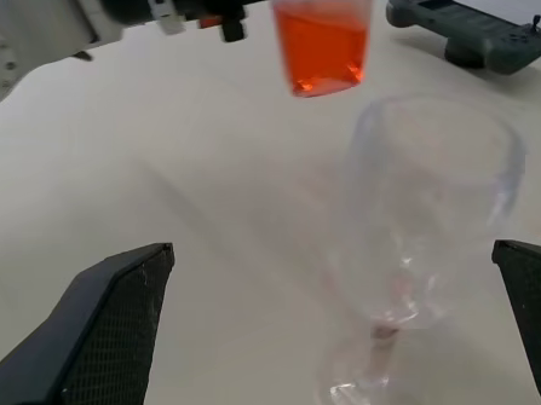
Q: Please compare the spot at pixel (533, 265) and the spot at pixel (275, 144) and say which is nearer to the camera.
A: the spot at pixel (533, 265)
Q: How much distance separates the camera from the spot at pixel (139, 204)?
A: 40.2 centimeters
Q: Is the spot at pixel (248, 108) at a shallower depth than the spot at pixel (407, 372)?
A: no
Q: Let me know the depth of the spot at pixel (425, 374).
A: 27.8 centimeters
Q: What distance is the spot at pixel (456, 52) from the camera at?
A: 59.8 centimeters
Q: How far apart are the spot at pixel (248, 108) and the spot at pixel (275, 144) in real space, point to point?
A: 8.1 centimeters
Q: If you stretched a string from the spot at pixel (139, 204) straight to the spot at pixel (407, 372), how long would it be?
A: 24.7 centimeters
